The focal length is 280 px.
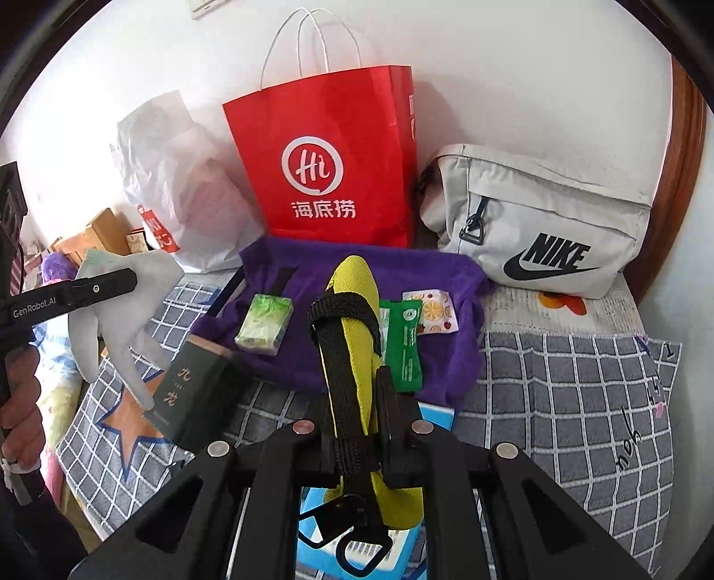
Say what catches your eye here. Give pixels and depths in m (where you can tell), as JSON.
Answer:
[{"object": "green tissue pack", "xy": [263, 330], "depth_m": 0.313}, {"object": "green sachet", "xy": [404, 343], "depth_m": 0.303}, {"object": "fruit-print wipe packet", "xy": [430, 312], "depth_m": 0.329}, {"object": "dark green box", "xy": [196, 393], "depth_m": 0.232}, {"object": "blue-white packet", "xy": [352, 553]}, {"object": "checked blanket", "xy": [557, 401], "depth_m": 0.236}]

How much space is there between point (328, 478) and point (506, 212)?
1.074 feet

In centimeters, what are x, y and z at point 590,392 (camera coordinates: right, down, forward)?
(27.0, 10.5, 23.0)

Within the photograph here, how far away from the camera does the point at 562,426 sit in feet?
0.706

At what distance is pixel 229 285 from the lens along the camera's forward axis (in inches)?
14.91

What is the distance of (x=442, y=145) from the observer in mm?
361

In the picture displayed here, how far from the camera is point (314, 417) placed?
0.291 feet

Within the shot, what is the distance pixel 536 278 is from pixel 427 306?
6.21 inches

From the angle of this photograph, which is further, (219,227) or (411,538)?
(219,227)

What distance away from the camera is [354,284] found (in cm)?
12.9

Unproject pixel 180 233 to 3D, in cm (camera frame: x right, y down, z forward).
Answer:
(-28.3, -11.0, 34.8)

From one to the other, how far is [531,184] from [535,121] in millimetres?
149

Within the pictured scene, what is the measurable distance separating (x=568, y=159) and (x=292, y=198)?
0.447 metres

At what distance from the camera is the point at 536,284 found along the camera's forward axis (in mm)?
322

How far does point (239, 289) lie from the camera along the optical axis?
1.286 feet

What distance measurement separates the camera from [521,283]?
1.078ft

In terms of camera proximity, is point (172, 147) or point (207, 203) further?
point (207, 203)

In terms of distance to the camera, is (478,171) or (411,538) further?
(478,171)
